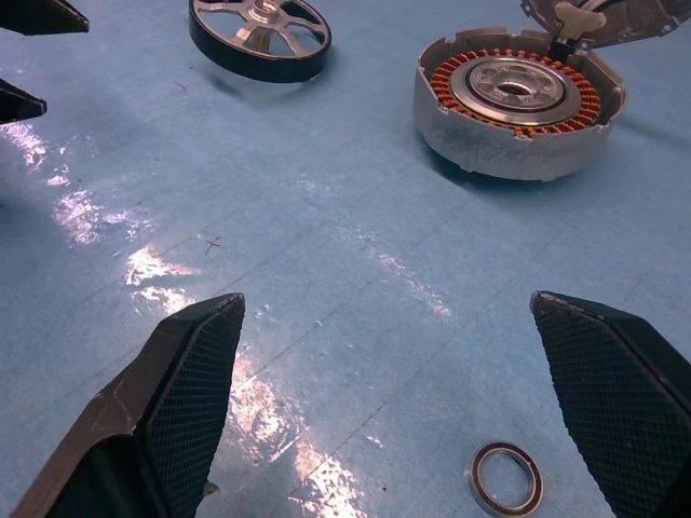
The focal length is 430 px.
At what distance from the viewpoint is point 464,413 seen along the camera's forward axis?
6.04 inches

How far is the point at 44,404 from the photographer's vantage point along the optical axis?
0.15 metres

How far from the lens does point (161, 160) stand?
233mm

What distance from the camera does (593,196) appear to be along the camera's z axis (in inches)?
9.04

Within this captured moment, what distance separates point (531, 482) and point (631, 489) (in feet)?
0.26

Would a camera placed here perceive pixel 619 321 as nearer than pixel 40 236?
Yes

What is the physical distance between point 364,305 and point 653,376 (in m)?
0.12

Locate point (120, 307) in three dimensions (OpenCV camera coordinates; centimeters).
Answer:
(-9.0, 2.0, 17.3)

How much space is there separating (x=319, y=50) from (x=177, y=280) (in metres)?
0.18

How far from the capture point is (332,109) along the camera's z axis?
269mm

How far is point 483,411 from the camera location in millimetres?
154

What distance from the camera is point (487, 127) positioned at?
0.653 feet

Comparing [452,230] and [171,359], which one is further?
[452,230]

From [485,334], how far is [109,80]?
27.9 centimetres

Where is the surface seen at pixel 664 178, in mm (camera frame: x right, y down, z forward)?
(187, -46, 242)

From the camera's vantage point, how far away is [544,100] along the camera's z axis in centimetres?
22.0

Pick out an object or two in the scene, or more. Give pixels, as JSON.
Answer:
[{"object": "small metal ring", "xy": [505, 477]}]

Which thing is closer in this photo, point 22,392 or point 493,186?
point 22,392
